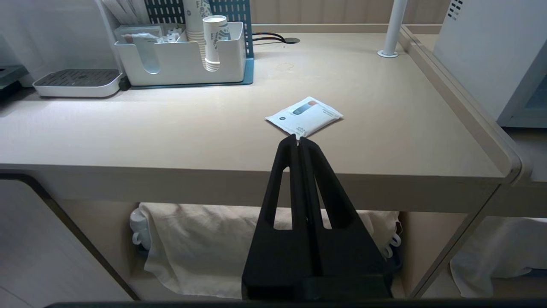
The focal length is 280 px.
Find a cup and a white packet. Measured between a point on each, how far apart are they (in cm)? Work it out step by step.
Cup: at (215, 22), depth ~ 59.4 cm
White packet: at (301, 119), depth ~ 54.5 cm
Offset in the image plane ~ 27.6 cm
Depth offset = 59.4 - 54.5 = 4.9 cm
Total distance = sqrt(offset in the image plane**2 + depth offset**2) = sqrt(27.6**2 + 4.9**2) = 28.0 cm
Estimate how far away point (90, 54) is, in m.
0.676
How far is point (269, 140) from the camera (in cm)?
50.7
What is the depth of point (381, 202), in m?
0.480
